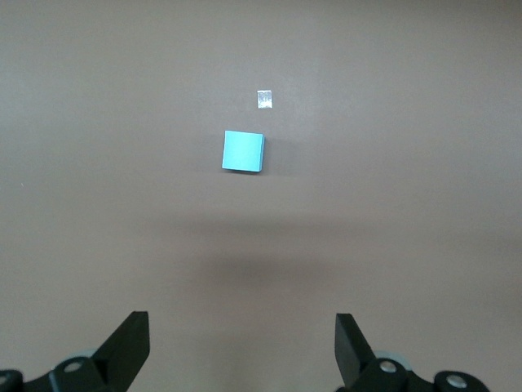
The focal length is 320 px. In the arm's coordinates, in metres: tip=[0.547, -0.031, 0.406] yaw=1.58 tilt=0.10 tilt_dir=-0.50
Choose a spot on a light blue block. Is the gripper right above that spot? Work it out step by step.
Light blue block: pixel (243, 146)
Spot straight below the gripper: (268, 194)
Offset right in the picture ~ -0.041 m
Offset up in the picture ~ 0.086 m
Picture right, in the arm's axes = (cos(yaw), sin(yaw)) = (cos(1.58), sin(1.58)) = (-0.009, 1.000)
Picture up, in the arm's axes = (-sin(yaw), cos(yaw)) = (-1.000, -0.009)
Move = offset right * picture right + offset up * picture up = -0.041 * (-0.009, 1.000) + 0.086 * (-1.000, -0.009) = (-0.086, -0.042) m
Target = tip + move = (0.547, -0.031) + (-0.086, -0.042) = (0.461, -0.073) m
Length of the move = sqrt((-0.086)**2 + (-0.042)**2) = 0.096 m
Lined up (within 0.02 m)? 0.096 >= 0.02, so no
